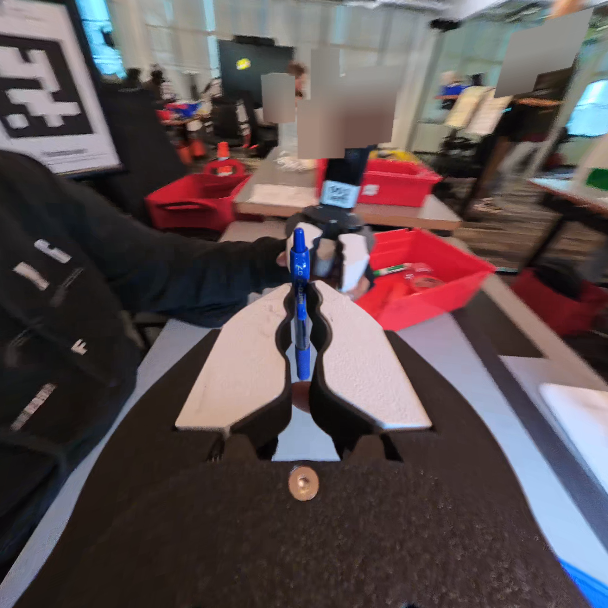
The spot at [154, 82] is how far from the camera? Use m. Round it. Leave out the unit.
4.39
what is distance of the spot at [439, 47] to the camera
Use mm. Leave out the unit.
4705
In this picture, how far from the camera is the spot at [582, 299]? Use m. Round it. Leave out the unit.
1.50
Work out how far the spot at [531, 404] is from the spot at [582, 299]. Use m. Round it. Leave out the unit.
1.72
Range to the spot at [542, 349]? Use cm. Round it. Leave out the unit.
48
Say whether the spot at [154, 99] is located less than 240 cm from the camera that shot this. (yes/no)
yes
